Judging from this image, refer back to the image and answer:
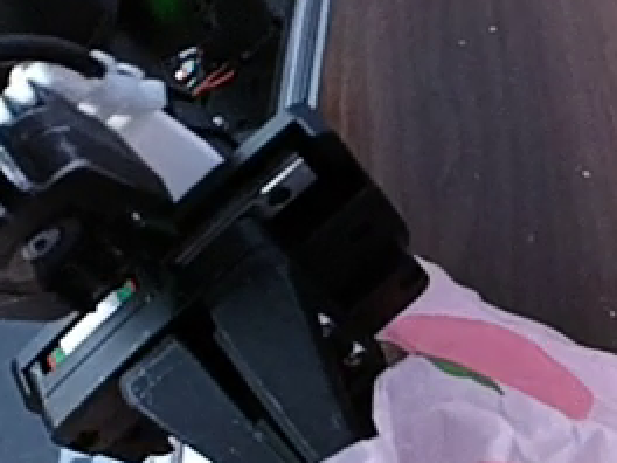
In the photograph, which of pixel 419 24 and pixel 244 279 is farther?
pixel 419 24

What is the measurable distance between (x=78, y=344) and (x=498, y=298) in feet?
0.828

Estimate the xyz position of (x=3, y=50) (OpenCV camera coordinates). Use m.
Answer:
(-0.050, -0.029, 0.120)

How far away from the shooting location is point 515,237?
402 millimetres

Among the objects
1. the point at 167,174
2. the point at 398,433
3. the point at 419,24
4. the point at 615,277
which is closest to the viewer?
the point at 398,433

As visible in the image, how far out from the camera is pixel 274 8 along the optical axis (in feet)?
1.956

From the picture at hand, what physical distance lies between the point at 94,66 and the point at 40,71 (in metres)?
0.012

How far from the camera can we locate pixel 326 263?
0.200 metres

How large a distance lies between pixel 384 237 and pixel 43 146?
11.1cm

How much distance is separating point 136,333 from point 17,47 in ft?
0.246

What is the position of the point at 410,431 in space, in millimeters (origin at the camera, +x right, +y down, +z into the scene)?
(20, 40, 154)

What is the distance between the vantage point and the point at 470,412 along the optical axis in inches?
6.27

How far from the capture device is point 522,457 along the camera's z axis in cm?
15.9

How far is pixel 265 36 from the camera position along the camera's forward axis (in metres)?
0.569

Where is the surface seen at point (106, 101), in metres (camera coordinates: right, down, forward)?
(-0.038, -0.024, 0.144)

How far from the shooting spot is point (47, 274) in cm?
12.9

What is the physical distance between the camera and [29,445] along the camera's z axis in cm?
45.9

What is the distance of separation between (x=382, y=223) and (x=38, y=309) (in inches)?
3.74

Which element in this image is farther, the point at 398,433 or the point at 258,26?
the point at 258,26

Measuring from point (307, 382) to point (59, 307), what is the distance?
52 millimetres

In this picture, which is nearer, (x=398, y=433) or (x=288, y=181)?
(x=398, y=433)

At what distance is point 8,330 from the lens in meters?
0.525

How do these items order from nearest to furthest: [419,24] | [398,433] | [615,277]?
1. [398,433]
2. [615,277]
3. [419,24]
